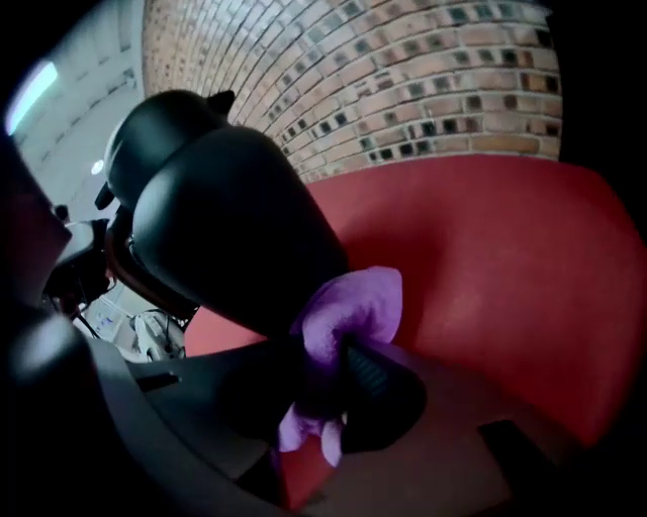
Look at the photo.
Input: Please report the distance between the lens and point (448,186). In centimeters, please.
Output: It's 17.2 cm away.
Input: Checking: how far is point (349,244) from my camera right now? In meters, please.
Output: 0.209 m from the camera.
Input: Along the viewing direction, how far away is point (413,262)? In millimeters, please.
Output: 142 mm.
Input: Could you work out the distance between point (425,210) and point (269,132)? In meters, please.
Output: approx 0.827 m
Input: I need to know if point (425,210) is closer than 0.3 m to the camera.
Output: yes
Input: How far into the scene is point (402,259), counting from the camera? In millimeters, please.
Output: It's 152 mm away.
